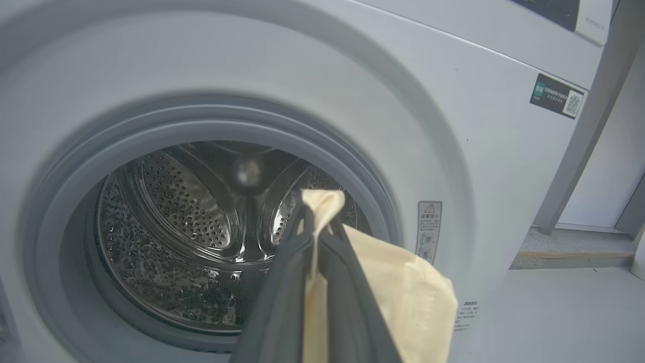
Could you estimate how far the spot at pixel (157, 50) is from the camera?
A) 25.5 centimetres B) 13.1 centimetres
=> B)
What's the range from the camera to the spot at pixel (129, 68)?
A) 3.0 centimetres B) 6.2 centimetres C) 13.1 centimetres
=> C)
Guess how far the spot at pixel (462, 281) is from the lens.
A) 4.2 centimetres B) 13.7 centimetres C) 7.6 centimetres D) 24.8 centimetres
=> D)
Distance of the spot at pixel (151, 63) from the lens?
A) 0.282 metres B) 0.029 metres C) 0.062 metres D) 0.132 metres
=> D)
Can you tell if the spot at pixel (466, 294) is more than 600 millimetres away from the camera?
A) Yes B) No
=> B)
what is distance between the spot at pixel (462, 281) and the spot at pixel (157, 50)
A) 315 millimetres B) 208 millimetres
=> A)
